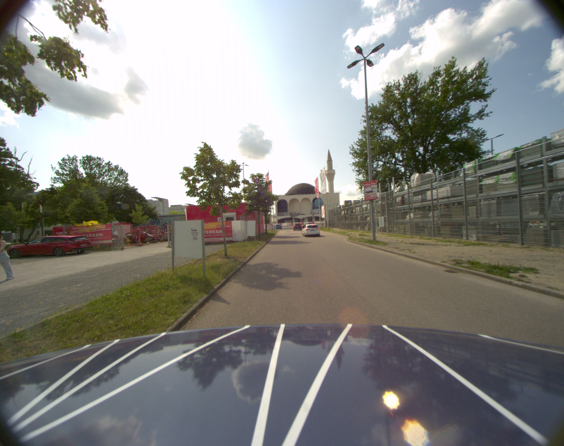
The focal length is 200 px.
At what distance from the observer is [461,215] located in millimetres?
11861

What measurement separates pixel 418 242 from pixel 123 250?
75.5ft

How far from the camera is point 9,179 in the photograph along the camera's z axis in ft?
116

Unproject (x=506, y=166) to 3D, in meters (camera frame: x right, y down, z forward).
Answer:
(10.31, -2.68, 9.14)

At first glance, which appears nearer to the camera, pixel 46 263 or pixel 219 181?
pixel 219 181

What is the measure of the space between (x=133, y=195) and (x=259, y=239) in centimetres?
3661

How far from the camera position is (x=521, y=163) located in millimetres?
8443

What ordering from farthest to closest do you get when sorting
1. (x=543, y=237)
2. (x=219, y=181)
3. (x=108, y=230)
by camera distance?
(x=108, y=230) → (x=543, y=237) → (x=219, y=181)

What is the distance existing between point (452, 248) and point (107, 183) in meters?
57.2

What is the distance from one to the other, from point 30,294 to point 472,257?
569 inches

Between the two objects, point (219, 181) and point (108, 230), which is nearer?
point (219, 181)

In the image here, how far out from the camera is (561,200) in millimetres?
7515

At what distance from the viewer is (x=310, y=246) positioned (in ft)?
45.4

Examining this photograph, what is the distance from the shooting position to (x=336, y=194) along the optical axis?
71659mm

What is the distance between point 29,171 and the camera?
1490 inches

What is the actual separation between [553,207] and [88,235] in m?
29.3

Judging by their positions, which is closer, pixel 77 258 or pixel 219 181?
pixel 219 181

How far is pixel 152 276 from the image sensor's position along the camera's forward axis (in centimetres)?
674

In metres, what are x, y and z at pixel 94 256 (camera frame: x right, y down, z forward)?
(-13.16, 2.20, 13.83)

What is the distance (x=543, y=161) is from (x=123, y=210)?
5941 centimetres

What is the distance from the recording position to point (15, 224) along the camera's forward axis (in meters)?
27.2

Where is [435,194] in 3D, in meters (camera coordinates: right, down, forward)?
(10.68, -2.12, 13.88)

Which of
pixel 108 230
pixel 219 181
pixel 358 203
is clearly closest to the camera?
pixel 219 181
